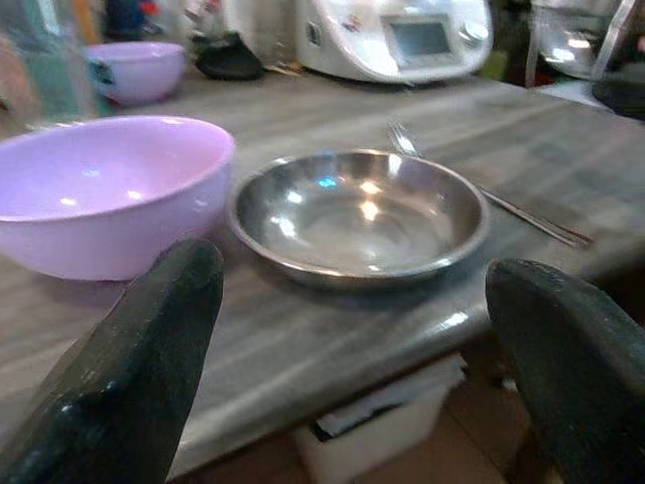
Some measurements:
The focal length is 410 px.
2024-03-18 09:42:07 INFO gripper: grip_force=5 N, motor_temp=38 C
What's the spatial distance between the point at [274, 313] and the steel bowl at [358, 214] in inches? Tell me briefly.
~4.1 inches
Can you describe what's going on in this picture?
Two dark gripper fingers reach toward a grey wood-look countertop holding a shiny metal dish, a fork and light purple bowls. A white appliance with a small screen stands toward the back. Below the counter's edge, a white container sits near a brownish floor.
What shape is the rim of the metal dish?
Round
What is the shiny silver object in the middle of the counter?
It is a shallow metal bowl or dish.
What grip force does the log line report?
5 N
